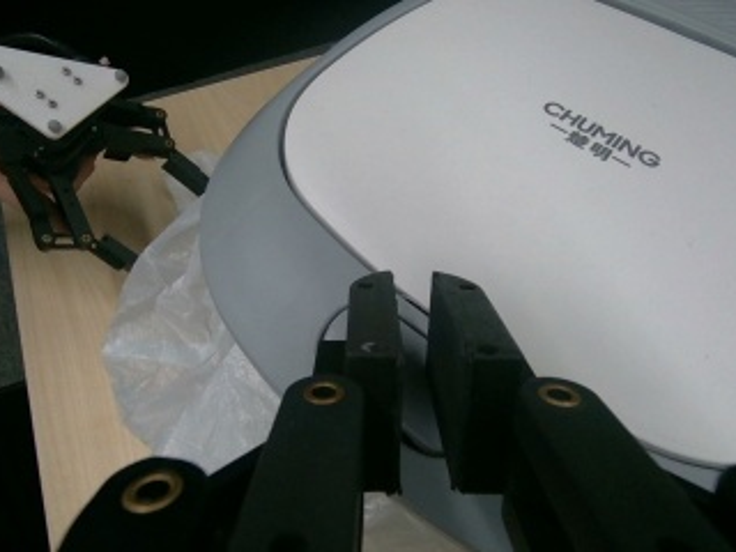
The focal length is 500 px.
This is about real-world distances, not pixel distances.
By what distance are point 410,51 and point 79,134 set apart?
25.7cm

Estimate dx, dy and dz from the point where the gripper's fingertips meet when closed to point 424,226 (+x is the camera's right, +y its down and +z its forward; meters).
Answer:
(0.008, -0.019, 0.019)

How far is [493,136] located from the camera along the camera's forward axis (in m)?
0.148

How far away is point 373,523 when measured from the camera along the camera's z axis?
10.0 cm

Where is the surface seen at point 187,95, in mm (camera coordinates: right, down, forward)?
(-189, -189, 519)

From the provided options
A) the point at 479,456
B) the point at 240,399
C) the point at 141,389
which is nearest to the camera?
the point at 479,456

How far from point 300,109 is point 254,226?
0.142ft

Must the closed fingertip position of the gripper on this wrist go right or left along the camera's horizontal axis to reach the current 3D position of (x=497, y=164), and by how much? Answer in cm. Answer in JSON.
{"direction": "right", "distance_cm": 3.0}

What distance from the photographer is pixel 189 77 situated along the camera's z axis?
579 millimetres

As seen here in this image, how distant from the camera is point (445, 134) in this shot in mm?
148

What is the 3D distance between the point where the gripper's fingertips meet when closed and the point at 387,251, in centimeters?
1.5

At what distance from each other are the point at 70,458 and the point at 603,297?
0.354 metres

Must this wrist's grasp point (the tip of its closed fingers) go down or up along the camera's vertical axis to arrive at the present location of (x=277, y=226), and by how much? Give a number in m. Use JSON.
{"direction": "up", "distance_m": 0.019}

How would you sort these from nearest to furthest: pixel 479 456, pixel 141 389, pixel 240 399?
pixel 479 456 → pixel 240 399 → pixel 141 389

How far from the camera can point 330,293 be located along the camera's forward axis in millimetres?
122

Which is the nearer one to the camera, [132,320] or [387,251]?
[387,251]

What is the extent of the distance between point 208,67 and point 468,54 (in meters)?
0.497

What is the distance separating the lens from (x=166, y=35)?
53.3 cm

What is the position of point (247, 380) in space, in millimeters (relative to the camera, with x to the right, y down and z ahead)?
(-29, 25, 120)

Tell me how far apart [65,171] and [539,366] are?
0.342 m

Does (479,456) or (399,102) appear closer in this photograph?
(479,456)

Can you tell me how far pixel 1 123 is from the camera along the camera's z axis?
0.304 meters

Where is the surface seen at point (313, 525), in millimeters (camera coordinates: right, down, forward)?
(-5, 23, 47)

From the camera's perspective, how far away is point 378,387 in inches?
2.80

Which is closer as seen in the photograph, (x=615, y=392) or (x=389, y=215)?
(x=615, y=392)

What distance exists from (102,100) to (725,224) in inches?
12.49

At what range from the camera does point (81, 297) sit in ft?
1.291
